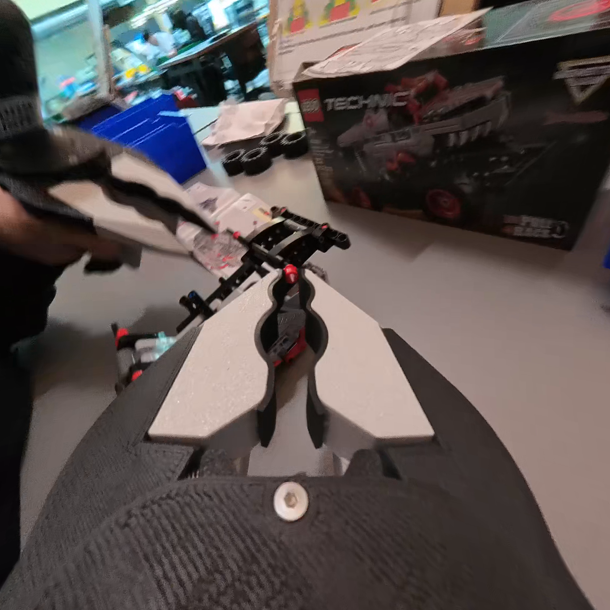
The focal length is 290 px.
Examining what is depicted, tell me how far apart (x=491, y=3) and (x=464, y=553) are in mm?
1894

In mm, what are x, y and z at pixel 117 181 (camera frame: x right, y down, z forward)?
(-145, -96, 215)

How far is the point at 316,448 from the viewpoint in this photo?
195 mm

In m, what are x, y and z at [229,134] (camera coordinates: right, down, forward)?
(-0.164, -0.368, 0.609)

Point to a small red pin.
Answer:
(290,273)

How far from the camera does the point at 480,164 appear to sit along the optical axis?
9.17 inches

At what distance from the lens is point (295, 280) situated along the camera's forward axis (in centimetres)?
14.3

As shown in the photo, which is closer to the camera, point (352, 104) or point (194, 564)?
point (194, 564)

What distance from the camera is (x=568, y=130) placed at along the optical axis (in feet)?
0.611

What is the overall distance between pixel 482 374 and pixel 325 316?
0.153 metres

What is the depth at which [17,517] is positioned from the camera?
0.752 ft

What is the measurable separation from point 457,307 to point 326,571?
0.227 meters

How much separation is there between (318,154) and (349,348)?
1.044 ft

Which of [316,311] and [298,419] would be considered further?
[298,419]

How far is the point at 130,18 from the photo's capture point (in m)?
4.198

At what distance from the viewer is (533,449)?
16.7 cm

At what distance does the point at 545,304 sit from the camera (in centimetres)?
21.7

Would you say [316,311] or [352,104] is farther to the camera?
[352,104]
